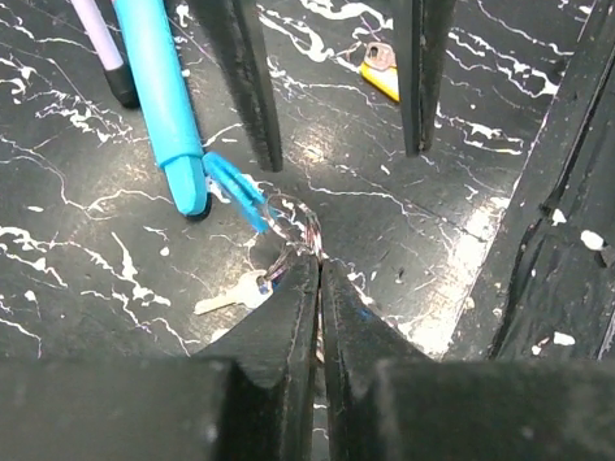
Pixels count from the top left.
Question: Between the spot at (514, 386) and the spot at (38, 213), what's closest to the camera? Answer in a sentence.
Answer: From the camera's viewpoint, the closer of the spot at (514, 386) and the spot at (38, 213) is the spot at (514, 386).

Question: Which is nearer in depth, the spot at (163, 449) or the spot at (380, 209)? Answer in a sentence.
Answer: Between the spot at (163, 449) and the spot at (380, 209), the lens is nearest to the spot at (163, 449).

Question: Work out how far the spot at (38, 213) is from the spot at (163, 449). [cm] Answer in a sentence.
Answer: Taking depth into account, the spot at (38, 213) and the spot at (163, 449) are 36.9 centimetres apart.

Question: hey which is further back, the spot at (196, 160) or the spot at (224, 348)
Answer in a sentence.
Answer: Seen from the camera, of the spot at (196, 160) and the spot at (224, 348) the further one is the spot at (196, 160).

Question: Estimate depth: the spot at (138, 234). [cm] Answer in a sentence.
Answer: Measured from the camera, the spot at (138, 234) is 35.2 centimetres away.

